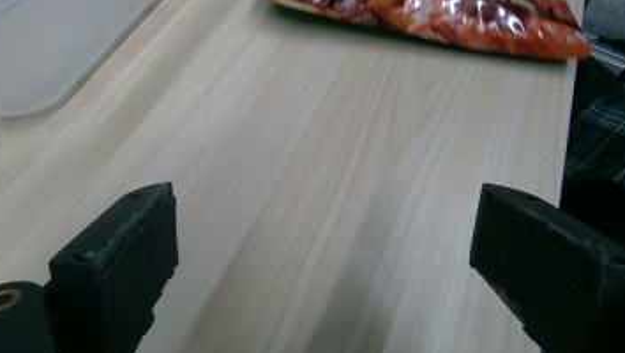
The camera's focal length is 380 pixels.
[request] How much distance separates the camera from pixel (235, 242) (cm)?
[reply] Approx. 13.3 centimetres
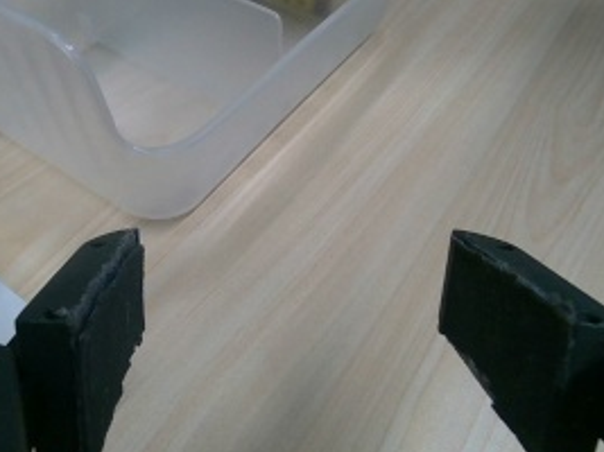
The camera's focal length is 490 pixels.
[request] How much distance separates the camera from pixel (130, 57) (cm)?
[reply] Approx. 26.5 centimetres
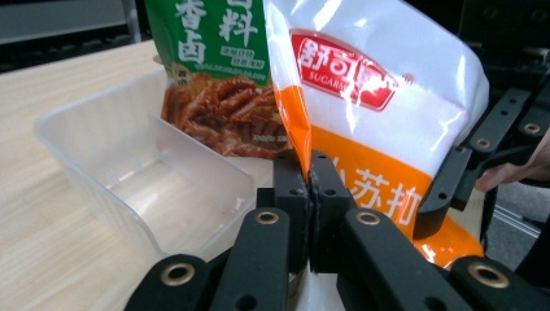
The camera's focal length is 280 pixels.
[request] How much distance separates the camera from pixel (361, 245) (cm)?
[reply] Approx. 6.2 centimetres
